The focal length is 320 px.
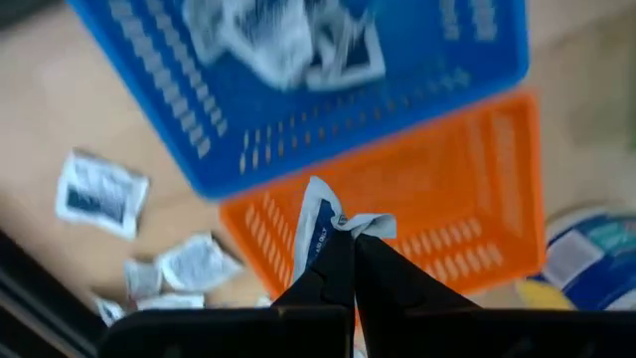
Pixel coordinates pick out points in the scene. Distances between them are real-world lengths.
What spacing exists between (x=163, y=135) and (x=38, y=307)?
189 millimetres

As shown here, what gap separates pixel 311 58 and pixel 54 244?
0.215m

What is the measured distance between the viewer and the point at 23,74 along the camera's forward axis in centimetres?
16.7

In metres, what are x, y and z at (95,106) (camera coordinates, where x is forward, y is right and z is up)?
(0.177, -0.125, 0.042)

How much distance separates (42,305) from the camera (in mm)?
219

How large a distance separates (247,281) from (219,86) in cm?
14.7

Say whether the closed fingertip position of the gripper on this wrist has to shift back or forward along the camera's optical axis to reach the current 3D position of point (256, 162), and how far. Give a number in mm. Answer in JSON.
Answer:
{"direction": "forward", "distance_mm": 45}

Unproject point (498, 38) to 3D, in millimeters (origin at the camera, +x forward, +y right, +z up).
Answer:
(132, 74, 60)

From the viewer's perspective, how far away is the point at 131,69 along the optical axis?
0.121m

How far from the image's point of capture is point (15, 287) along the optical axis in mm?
210

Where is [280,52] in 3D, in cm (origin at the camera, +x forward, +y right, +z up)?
(14.6, -1.8, 5.9)

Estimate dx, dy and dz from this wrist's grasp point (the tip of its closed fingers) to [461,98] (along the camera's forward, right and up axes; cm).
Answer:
(2.4, 4.9, 5.4)

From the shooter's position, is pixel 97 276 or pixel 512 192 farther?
pixel 97 276

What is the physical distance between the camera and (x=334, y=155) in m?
0.142

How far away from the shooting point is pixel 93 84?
17.1 centimetres

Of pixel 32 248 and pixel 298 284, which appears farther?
pixel 32 248

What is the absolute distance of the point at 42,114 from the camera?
177mm

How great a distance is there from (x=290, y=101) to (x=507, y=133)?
0.370 ft

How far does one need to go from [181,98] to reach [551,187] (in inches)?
9.52

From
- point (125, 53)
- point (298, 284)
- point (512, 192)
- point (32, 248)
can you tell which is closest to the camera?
point (298, 284)

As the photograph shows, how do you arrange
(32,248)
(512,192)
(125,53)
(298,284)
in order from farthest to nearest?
(32,248), (512,192), (125,53), (298,284)

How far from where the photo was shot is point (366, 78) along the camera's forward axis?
17.3 cm

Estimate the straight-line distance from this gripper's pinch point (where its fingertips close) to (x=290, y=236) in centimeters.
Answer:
10.8

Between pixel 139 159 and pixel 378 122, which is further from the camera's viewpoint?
pixel 139 159

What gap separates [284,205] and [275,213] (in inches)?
0.40

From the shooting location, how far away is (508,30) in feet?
0.411

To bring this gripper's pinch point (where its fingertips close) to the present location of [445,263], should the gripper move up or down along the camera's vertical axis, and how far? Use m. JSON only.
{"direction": "down", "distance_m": 0.032}
